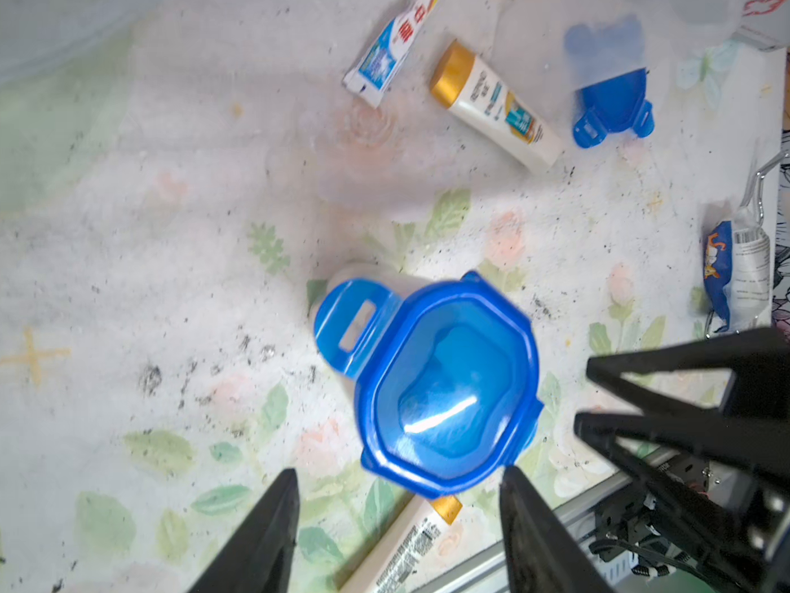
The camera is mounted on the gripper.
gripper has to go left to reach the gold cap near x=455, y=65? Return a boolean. False
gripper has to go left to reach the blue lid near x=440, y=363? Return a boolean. False
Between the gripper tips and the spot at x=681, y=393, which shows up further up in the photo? The spot at x=681, y=393
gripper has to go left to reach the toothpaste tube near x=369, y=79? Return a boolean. True
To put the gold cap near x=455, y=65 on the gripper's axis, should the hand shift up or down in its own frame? Up
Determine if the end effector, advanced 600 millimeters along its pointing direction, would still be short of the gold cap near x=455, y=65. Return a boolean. False
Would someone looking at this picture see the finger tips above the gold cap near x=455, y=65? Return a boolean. False
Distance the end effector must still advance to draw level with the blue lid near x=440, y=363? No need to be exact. 6 centimeters
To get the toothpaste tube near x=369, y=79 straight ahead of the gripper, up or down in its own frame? Up
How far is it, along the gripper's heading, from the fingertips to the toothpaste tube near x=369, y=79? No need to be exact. 23 centimeters
